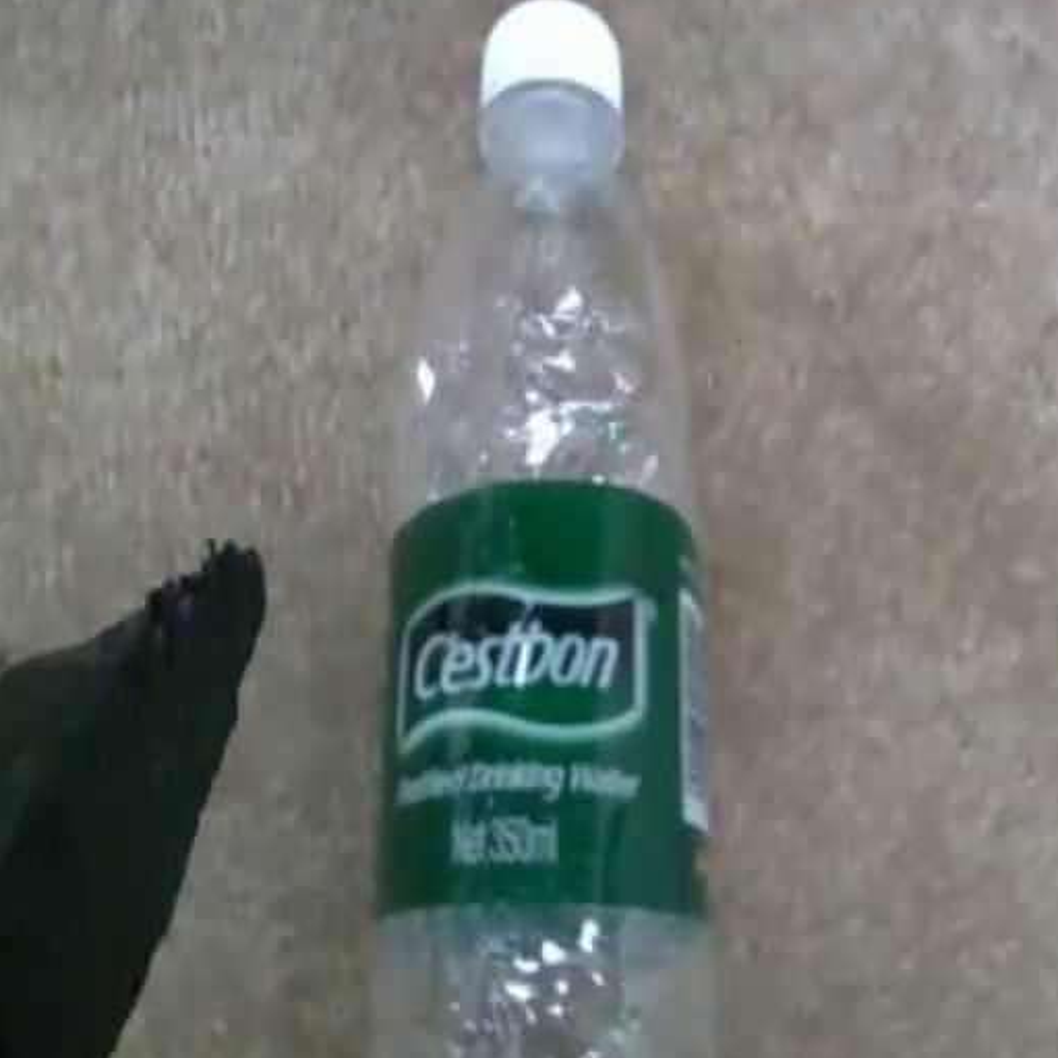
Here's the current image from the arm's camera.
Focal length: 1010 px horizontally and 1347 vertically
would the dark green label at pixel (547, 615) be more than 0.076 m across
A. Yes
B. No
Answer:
B
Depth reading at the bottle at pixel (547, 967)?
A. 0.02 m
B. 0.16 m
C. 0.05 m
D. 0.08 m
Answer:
B
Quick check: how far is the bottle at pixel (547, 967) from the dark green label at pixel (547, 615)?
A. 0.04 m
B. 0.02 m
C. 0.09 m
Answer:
A
